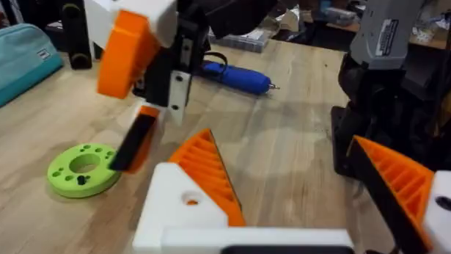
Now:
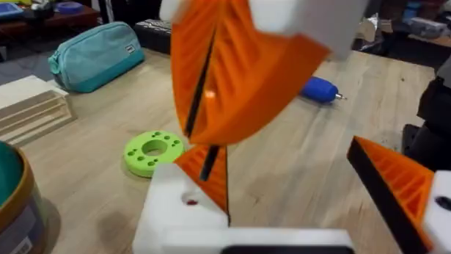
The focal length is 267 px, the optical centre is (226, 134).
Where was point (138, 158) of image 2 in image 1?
[66, 178]
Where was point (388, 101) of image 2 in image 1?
[316, 87]
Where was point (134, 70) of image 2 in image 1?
[52, 78]
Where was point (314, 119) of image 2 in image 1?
[251, 110]
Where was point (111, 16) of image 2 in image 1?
[19, 17]
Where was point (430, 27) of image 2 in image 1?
[343, 15]
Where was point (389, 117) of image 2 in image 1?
[318, 101]
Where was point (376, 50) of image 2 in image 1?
[301, 39]
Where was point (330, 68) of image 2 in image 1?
[261, 60]
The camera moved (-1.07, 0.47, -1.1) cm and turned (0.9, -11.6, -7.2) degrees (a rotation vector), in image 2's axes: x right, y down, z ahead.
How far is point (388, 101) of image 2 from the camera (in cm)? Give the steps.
In image 1: (316, 87)
Lens distortion: small
Without the rotation = (316, 87) rotated by (-0.9, 11.6, 7.2) degrees = (387, 103)
Shift in y = 103 - 101 = 2 px, too small to triangulate
Depth ≈ 60.2 cm
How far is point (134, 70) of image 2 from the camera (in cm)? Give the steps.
In image 1: (52, 78)
Lens distortion: small
Without the rotation = (52, 78) rotated by (-0.9, 11.6, 7.2) degrees = (128, 72)
Shift in x = 128 - 134 = -6 px, too small to triangulate
Depth ≈ 64.4 cm
